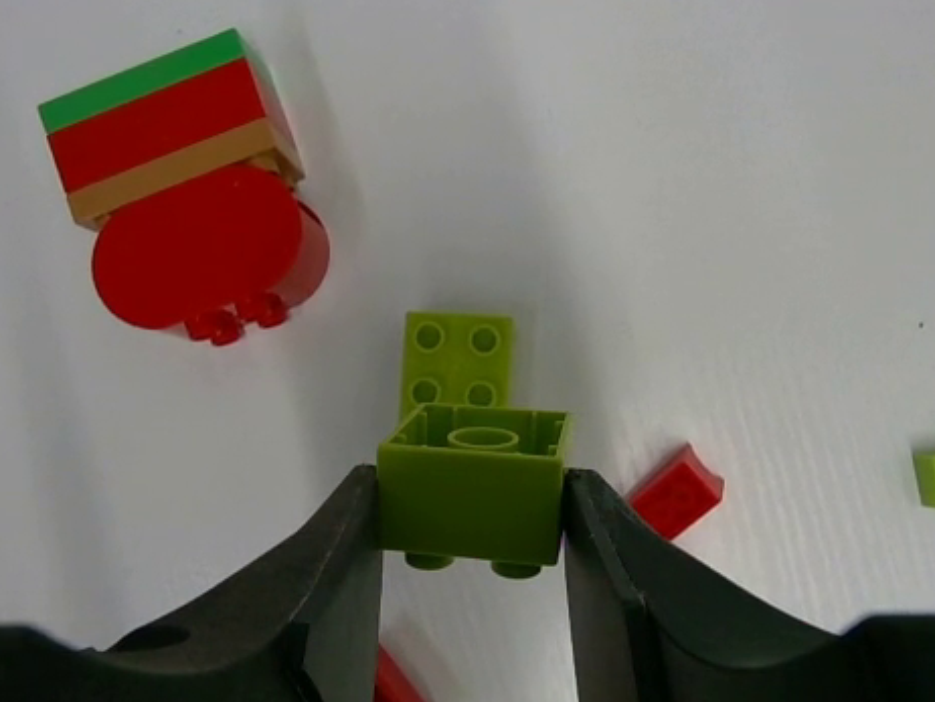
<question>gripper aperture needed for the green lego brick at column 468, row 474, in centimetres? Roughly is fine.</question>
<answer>That'd be about 3 cm.</answer>
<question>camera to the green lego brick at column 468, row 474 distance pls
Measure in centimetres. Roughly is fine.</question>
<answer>Somewhere near 14 cm.</answer>
